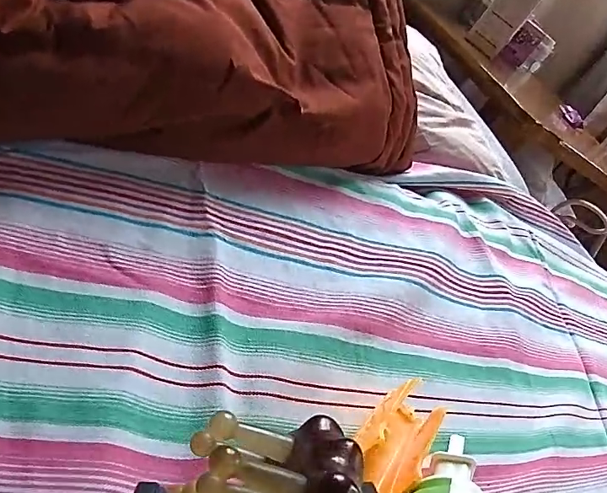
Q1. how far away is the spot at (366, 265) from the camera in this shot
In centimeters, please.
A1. 29.7 cm.

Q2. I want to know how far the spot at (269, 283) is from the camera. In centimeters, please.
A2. 24.8 cm.

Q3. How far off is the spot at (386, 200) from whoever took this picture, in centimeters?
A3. 36.2 cm.

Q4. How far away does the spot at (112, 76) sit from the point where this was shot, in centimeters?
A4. 22.2 cm.

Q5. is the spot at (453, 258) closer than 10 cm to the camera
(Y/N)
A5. N.

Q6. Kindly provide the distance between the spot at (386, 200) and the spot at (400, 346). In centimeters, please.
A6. 12.6 cm.

